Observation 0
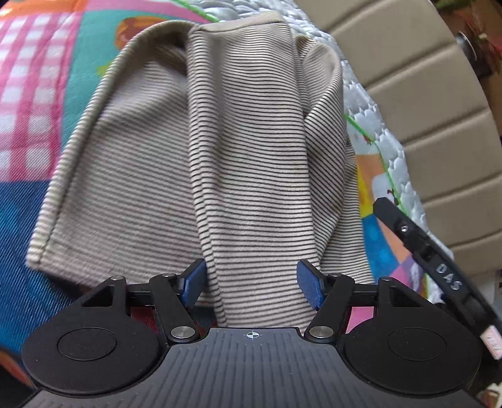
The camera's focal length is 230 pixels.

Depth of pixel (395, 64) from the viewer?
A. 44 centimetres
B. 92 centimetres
A

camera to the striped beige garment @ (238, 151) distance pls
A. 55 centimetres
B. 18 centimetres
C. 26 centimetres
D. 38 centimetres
B

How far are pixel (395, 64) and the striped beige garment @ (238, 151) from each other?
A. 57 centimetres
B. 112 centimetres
A

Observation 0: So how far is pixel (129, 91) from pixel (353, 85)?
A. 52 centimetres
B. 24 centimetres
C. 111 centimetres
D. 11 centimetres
A

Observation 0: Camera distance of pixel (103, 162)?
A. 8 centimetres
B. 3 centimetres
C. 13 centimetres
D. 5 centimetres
C

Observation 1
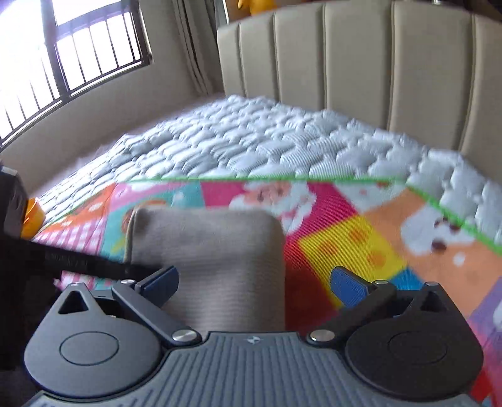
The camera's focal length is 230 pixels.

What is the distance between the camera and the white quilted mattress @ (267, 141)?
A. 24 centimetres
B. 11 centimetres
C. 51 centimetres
C

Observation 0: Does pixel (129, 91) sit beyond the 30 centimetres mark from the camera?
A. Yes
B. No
B

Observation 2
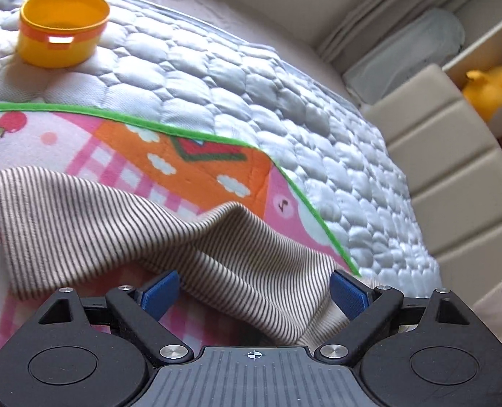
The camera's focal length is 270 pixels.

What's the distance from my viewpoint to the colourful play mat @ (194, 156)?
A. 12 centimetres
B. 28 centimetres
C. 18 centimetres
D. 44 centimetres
B

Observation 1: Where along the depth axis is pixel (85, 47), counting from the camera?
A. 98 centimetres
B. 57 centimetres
A

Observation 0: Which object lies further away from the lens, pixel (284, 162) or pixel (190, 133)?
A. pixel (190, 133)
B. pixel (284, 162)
B

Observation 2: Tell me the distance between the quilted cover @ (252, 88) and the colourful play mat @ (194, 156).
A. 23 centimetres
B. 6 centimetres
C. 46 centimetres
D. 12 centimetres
A

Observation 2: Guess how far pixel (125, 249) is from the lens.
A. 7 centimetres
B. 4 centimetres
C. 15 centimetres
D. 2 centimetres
C

